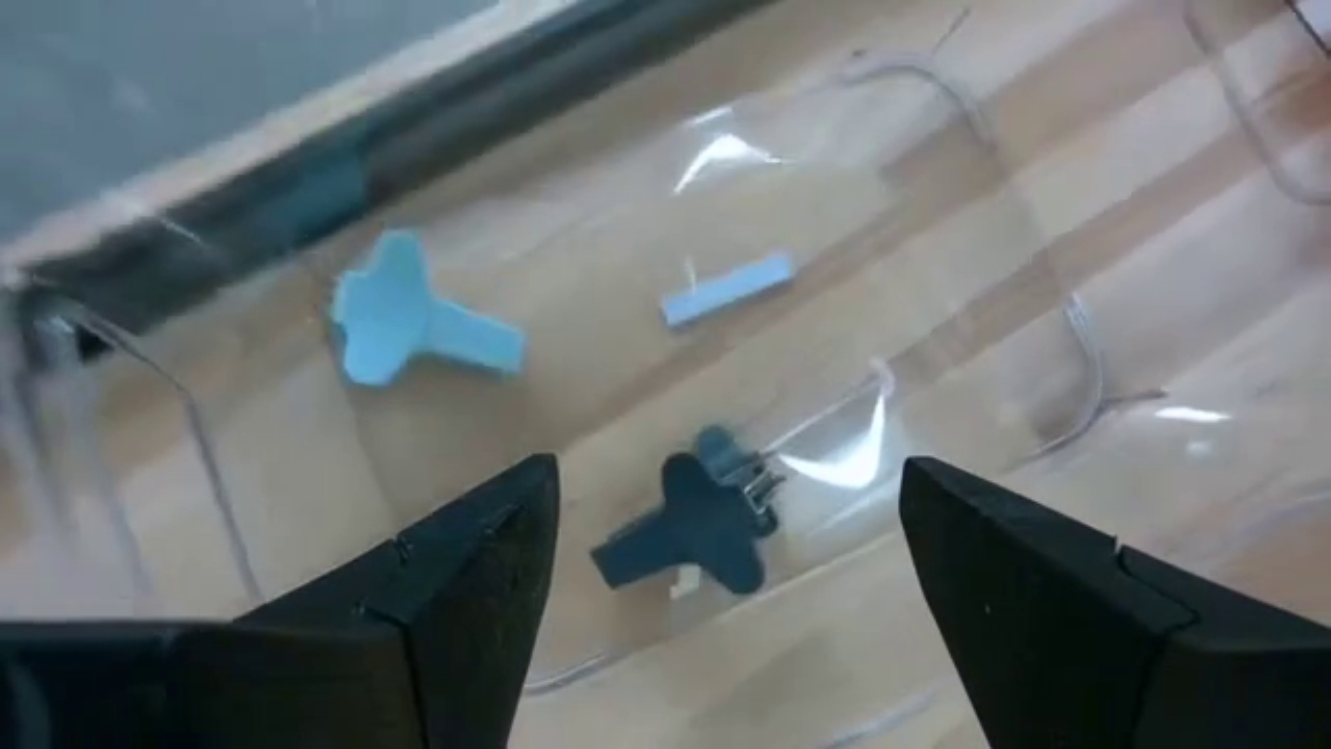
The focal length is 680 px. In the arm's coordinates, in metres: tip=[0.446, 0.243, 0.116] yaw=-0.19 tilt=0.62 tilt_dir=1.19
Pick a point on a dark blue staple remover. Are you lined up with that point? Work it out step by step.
Dark blue staple remover: at (697, 523)
Going straight down, the gripper lands at: (679, 519)
Error right in the image ≈ 0.004 m
Error up in the image ≈ 0.000 m
Image right, in the arm's axes = (cos(yaw), sin(yaw)) = (cos(-0.19), sin(-0.19)) = (0.982, -0.189)
Image up, in the arm's axes = (-sin(yaw), cos(yaw)) = (0.189, 0.982)
Move = error right × image right + error up × image up = 0.004 × (0.982, -0.189) + 0.000 × (0.189, 0.982) = (0.004, -0.001) m
New position = tip + move = (0.446, 0.243) + (0.004, -0.001) = (0.450, 0.242) m
Length of the move = √(0.004² + (-0.001)²) = 0.004 m
Lined up (within 0.02 m)? 0.004 < 0.02, so yes
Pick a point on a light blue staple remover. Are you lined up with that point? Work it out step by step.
Light blue staple remover: at (419, 329)
Going straight down, the gripper lands at: (679, 519)
Error right in the image ≈ -0.066 m
Error up in the image ≈ 0.046 m
Image right, in the arm's axes = (cos(yaw), sin(yaw)) = (cos(-0.19), sin(-0.19)) = (0.982, -0.189)
Image up, in the arm's axes = (-sin(yaw), cos(yaw)) = (0.189, 0.982)
Move = error right × image right + error up × image up = -0.066 × (0.982, -0.189) + 0.046 × (0.189, 0.982) = (-0.056, 0.058) m
New position = tip + move = (0.446, 0.243) + (-0.056, 0.058) = (0.390, 0.301) m
Length of the move = √((-0.056)² + 0.058²) = 0.081 m
Lined up (within 0.02 m)? 0.081 ≥ 0.02, so no
